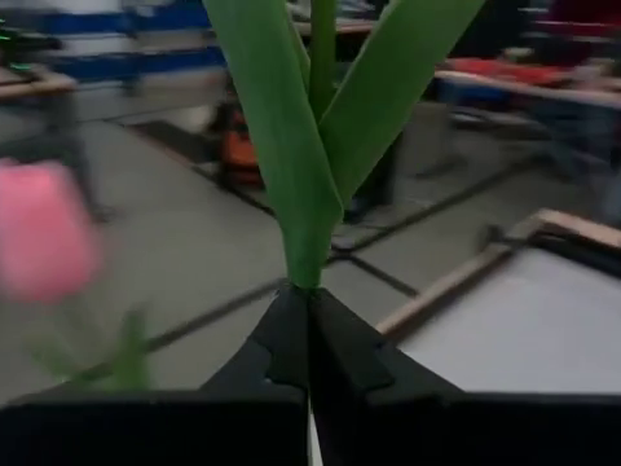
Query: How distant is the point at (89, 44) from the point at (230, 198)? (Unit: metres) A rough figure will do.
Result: 3.1 meters
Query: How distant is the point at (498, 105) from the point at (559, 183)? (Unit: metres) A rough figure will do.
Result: 1.6 meters
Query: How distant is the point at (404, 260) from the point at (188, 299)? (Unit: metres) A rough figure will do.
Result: 1.2 meters
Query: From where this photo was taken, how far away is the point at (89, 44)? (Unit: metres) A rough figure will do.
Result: 4.4 meters
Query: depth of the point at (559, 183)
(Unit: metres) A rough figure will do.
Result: 3.4 meters
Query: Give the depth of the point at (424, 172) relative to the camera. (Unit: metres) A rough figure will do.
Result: 3.5 meters
